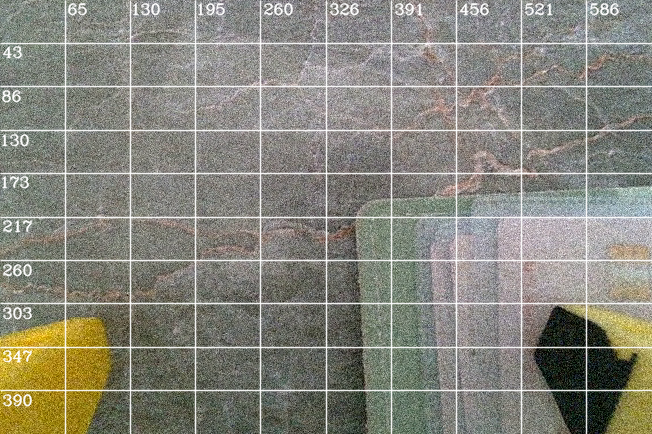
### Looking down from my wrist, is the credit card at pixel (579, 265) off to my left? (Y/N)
N

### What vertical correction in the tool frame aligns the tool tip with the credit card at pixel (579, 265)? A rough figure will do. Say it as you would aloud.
up by one centimetre

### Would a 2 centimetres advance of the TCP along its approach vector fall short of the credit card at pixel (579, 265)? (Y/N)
N

